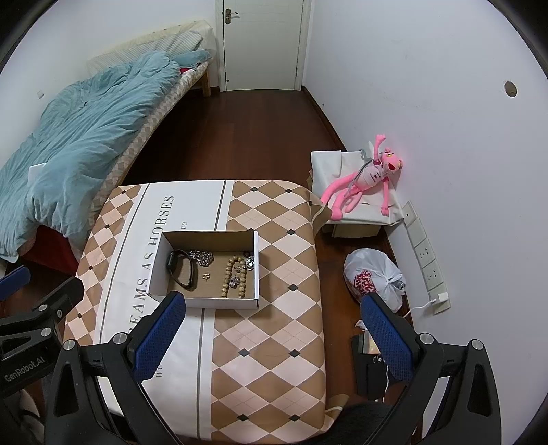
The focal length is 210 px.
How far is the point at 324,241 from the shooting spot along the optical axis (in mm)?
943

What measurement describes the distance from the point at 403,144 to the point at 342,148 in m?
0.643

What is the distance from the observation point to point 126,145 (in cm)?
60.4

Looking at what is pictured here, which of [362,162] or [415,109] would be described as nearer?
[415,109]

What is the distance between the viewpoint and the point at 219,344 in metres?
0.311

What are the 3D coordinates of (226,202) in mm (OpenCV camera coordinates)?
(-106, -70, 477)

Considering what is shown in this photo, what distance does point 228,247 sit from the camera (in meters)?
0.393

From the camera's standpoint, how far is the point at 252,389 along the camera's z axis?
0.889 feet

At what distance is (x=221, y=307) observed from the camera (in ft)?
1.094

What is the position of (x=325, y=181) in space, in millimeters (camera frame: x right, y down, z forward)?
(230, -224, 883)

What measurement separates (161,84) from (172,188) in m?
0.823

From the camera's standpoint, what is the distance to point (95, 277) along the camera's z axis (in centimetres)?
34.7

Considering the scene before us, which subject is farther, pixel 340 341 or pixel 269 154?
pixel 269 154

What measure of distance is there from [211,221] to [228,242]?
97 millimetres

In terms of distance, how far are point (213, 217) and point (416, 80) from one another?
84.5 cm

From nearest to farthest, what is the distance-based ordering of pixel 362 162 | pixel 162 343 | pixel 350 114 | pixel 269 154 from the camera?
pixel 162 343 < pixel 362 162 < pixel 350 114 < pixel 269 154

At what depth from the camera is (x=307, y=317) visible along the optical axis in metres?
0.344
